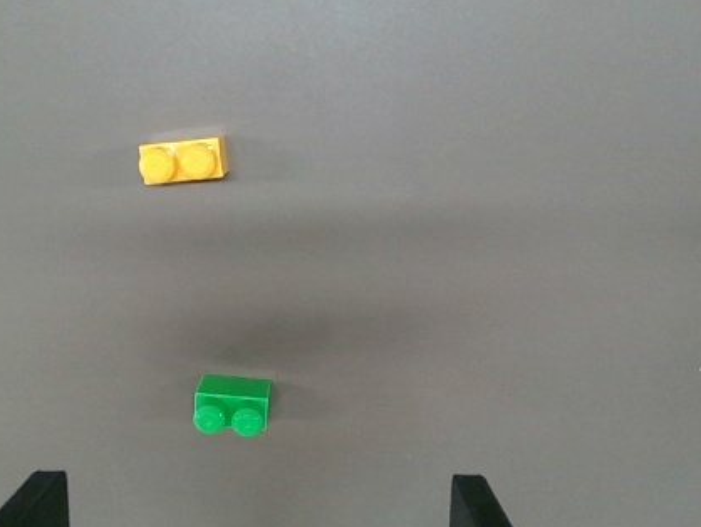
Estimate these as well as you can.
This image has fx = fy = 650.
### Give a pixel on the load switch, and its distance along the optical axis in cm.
Not in the image.

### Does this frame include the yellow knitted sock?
No.

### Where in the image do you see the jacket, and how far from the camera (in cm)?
No jacket visible.

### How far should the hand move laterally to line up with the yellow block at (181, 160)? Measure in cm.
8.5 centimeters left.

